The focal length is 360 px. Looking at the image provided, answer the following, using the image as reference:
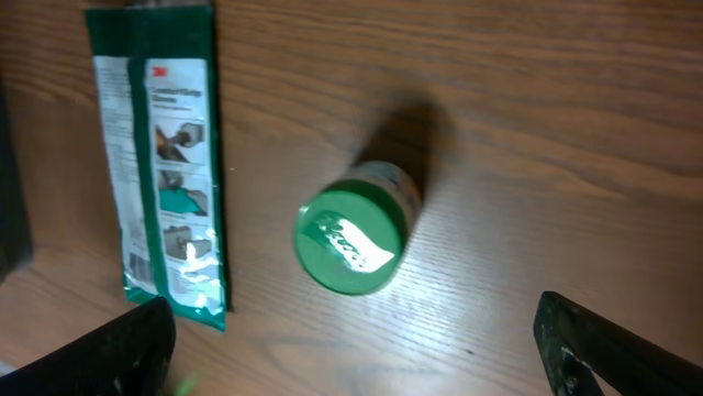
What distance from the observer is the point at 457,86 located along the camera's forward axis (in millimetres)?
238

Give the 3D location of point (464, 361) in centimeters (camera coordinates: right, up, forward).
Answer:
(9.7, -13.8, 29.6)

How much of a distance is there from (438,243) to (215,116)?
214mm

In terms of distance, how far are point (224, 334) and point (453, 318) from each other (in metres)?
0.245

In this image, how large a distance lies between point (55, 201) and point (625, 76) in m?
0.555

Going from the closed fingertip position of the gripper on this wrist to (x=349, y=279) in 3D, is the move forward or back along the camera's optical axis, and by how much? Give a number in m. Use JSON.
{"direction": "forward", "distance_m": 0.114}

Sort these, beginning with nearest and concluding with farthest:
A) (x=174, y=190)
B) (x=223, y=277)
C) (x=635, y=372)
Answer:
(x=635, y=372)
(x=174, y=190)
(x=223, y=277)

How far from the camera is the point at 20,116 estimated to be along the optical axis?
39.3cm

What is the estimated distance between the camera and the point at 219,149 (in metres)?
0.316

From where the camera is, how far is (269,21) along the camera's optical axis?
268mm

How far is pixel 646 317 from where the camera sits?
0.239 m

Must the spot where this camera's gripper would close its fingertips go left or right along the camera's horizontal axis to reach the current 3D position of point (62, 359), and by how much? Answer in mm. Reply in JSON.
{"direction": "left", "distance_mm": 51}

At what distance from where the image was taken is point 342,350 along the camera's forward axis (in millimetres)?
336

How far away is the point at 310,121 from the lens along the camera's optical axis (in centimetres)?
28.0

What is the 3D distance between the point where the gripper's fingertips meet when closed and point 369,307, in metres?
0.227

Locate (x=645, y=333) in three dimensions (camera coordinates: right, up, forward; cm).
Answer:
(20.4, -9.4, 24.2)

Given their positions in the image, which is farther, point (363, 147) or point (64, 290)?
point (64, 290)

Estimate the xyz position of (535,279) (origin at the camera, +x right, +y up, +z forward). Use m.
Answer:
(0.136, -0.061, 0.257)

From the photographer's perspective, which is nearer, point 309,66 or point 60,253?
point 309,66

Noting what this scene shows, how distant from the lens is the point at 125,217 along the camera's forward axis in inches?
14.39

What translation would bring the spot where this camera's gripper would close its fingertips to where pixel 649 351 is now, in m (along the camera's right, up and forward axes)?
(0.055, 0.007, -0.031)

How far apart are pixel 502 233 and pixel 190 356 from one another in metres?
0.372

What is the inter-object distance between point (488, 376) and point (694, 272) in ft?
0.525

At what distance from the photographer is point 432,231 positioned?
27.3cm

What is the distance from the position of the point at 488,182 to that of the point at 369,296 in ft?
0.455

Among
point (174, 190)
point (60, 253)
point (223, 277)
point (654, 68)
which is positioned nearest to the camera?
point (654, 68)

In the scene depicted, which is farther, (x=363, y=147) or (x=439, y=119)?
(x=363, y=147)
